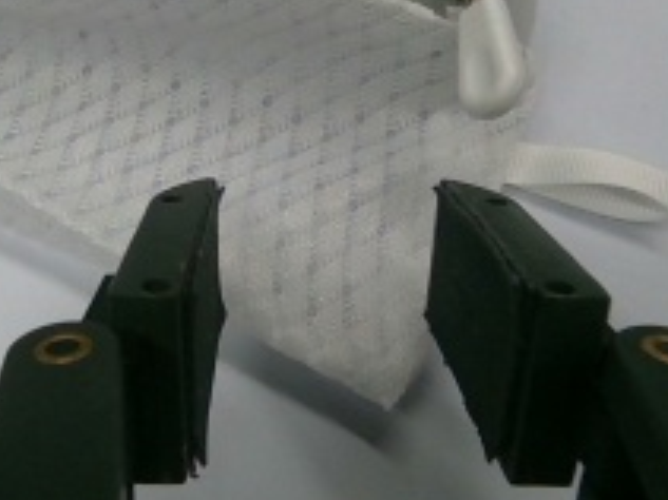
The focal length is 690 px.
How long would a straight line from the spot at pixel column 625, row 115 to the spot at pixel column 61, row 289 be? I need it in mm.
118 millimetres.
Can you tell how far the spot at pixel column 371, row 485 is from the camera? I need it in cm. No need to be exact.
12 centimetres.
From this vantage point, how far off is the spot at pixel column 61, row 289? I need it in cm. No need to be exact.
12 centimetres.
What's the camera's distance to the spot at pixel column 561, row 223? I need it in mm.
138 millimetres.
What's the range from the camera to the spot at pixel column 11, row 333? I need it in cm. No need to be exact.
13 centimetres.
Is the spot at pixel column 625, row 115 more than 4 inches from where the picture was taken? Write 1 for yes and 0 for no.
1
